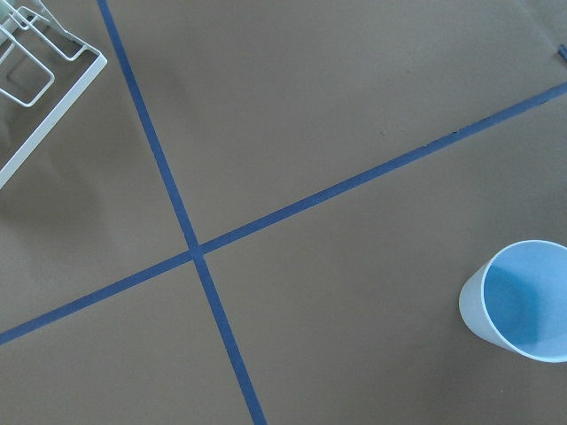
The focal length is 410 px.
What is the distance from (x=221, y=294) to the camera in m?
0.363

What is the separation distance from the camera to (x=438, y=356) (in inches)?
13.11

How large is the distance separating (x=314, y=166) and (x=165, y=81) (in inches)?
7.18

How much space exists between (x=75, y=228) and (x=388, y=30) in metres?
0.367

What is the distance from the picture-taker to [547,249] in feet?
0.907

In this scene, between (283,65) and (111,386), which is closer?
(111,386)

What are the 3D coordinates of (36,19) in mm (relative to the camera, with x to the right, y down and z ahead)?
(-276, -219, 457)

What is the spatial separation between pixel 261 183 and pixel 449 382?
0.231m

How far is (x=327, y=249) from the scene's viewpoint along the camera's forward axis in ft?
1.198

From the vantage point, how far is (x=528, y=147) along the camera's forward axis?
0.373m

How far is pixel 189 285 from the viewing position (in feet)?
1.208

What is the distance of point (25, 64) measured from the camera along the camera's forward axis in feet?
1.459

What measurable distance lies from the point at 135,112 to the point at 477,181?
337 mm

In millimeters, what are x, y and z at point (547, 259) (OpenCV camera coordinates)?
(185, 32, 288)

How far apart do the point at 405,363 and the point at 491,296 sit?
0.293 ft

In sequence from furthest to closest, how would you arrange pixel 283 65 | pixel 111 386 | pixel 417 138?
pixel 283 65, pixel 417 138, pixel 111 386

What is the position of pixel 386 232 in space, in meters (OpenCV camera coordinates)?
(0.091, 0.016, 0.364)

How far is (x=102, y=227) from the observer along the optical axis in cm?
39.1

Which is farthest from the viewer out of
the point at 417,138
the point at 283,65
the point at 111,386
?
the point at 283,65

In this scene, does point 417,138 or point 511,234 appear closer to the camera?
point 511,234

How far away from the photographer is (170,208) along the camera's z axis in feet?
1.279

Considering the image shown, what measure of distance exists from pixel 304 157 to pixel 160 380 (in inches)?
9.24

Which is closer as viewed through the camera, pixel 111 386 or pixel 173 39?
pixel 111 386
